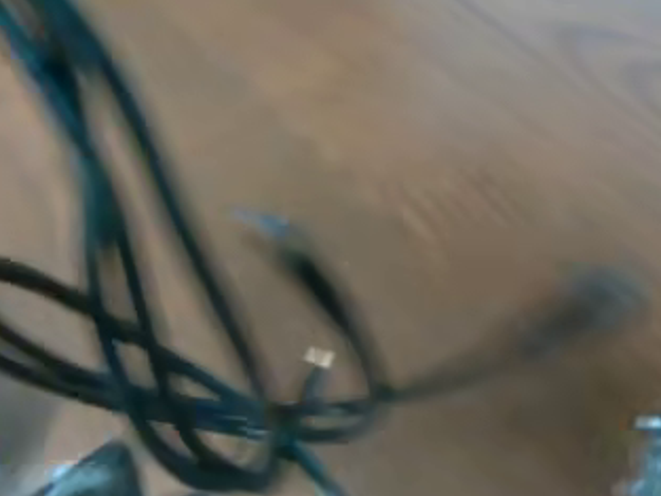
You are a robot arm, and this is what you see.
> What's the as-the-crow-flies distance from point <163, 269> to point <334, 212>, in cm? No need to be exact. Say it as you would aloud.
fifteen centimetres
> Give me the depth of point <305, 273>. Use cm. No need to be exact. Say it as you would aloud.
fifty-three centimetres
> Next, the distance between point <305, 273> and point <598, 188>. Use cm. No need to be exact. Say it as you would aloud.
twenty-three centimetres
